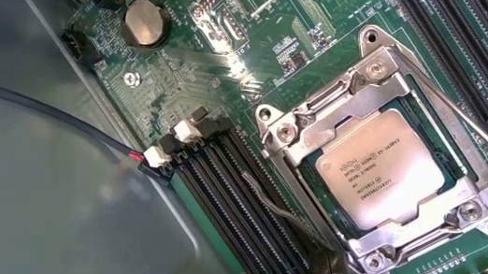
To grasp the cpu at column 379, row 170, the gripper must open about 4.2 cm.
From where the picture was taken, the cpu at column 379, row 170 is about 15.1 cm away.
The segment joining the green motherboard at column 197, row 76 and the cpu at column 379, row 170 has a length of 9.3 cm.
